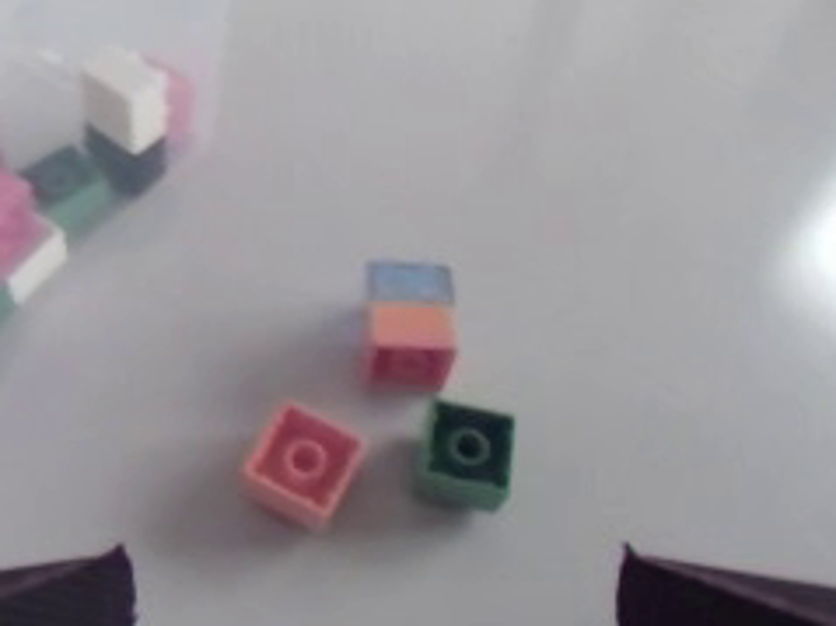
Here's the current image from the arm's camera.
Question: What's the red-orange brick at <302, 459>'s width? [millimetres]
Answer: ~35 mm

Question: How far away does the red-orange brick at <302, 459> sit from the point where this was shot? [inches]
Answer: ~10.7 in

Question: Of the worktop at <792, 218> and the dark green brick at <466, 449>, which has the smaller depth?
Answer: The dark green brick

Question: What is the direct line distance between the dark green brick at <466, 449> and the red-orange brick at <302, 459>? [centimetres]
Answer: ~5.9 cm

